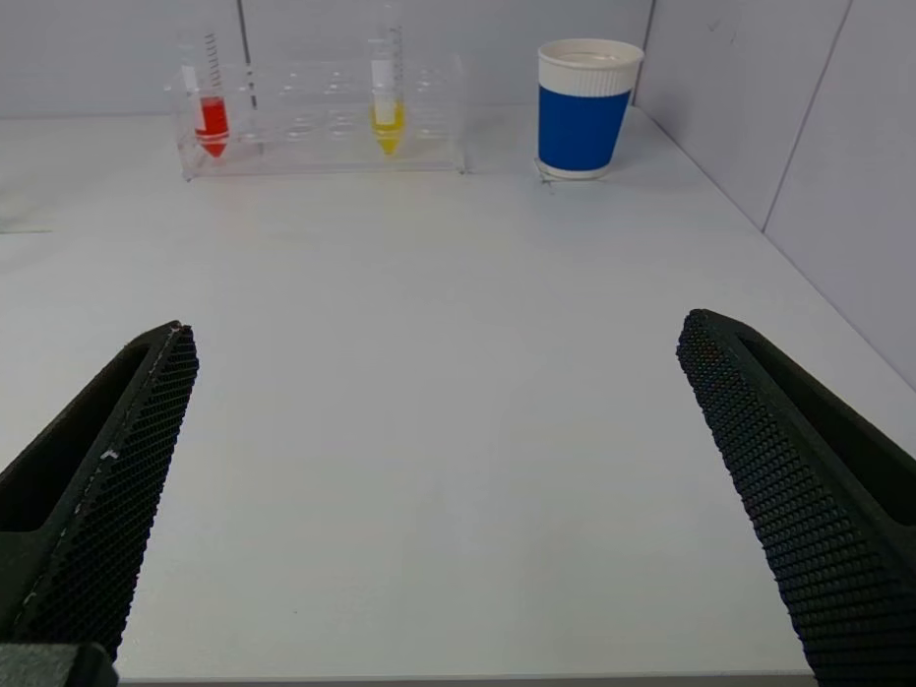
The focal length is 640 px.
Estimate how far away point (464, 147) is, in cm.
57.3
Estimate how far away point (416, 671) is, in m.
0.209
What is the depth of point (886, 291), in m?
0.327
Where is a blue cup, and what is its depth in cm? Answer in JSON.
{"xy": [586, 72], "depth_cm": 45.6}
